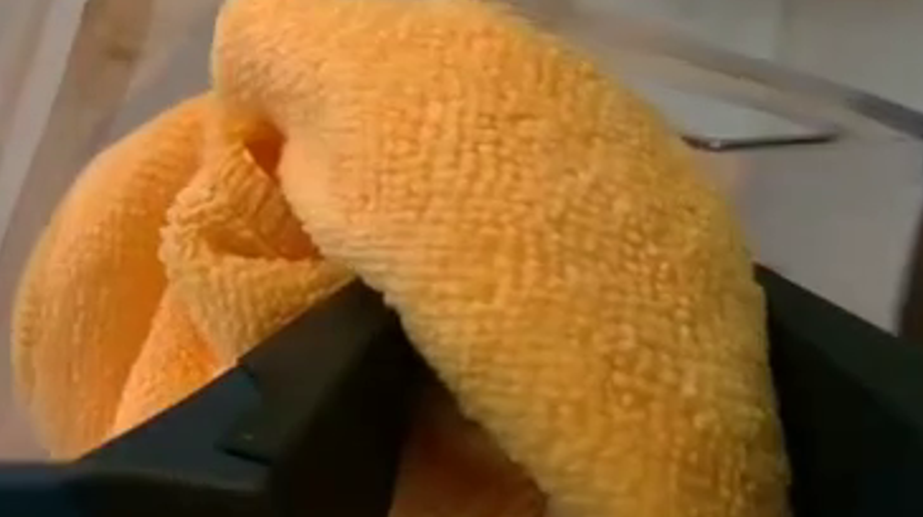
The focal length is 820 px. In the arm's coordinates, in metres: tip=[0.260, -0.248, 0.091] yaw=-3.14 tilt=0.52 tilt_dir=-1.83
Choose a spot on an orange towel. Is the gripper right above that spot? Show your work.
Orange towel: pixel (498, 206)
Where the gripper would land: (578, 304)
Error right in the image ≈ -0.014 m
Error up in the image ≈ 0.010 m
Image right, in the arm's axes = (cos(yaw), sin(yaw)) = (cos(-3.14), sin(-3.14)) = (-1.000, -0.002)
Image up, in the arm's axes = (-sin(yaw), cos(yaw)) = (0.002, -1.000)
Move = error right × image right + error up × image up = -0.014 × (-1.000, -0.002) + 0.010 × (0.002, -1.000) = (0.014, -0.010) m
Target = tip + move = (0.260, -0.248) + (0.014, -0.010) = (0.274, -0.258) m
Distance to move = √(0.014² + (-0.010)²) = 0.017 m
Lined up (within 0.02 m)? 0.017 < 0.02, so yes
